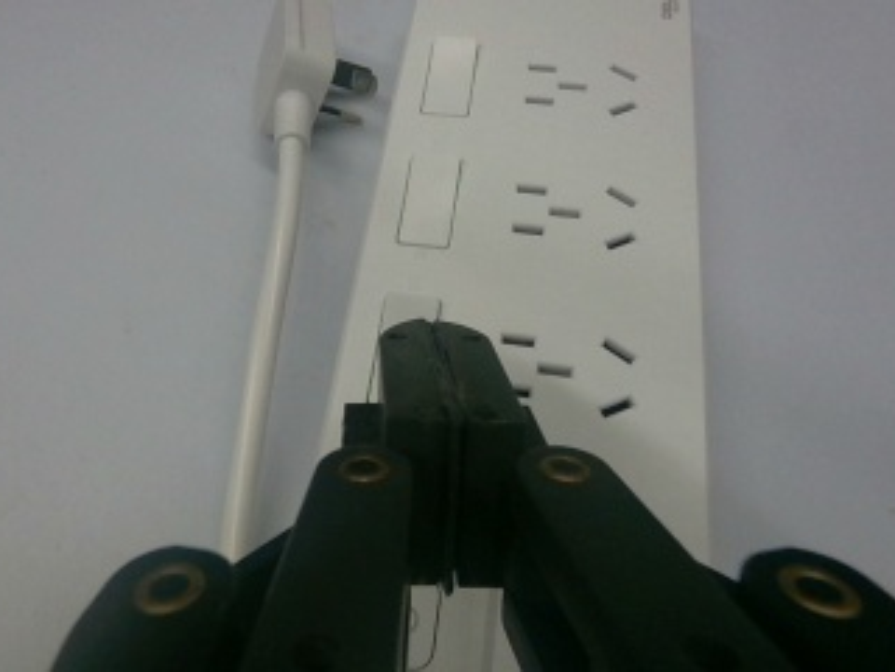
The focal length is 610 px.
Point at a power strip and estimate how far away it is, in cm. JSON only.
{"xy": [532, 239], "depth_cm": 15.5}
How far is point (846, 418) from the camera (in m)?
0.16
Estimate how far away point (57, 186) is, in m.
0.21
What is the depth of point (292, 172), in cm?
17.0
